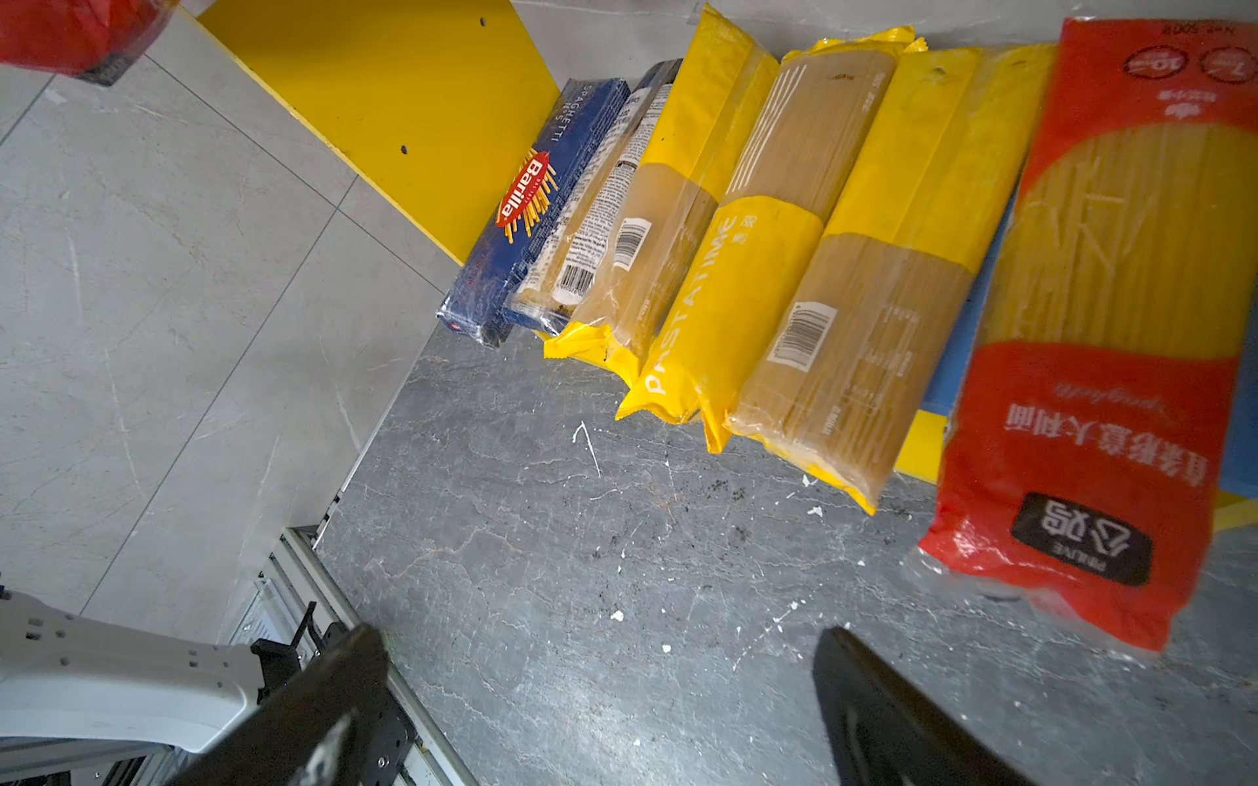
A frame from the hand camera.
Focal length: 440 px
1. Please tell me how long the yellow-ended spaghetti bag at 832,394 is.
(A) 264 mm (B) 85 mm (C) 150 mm
(A) 264 mm
2. between the dark-blue narrow Barilla spaghetti box and the red-ended bag at 1089,418 which is further from camera
(A) the red-ended bag (B) the dark-blue narrow Barilla spaghetti box
(B) the dark-blue narrow Barilla spaghetti box
3. From this vantage point, how far off is the yellow-ended spaghetti bag at 832,394?
(A) 44 mm (B) 230 mm (C) 76 mm (D) 132 mm
(B) 230 mm
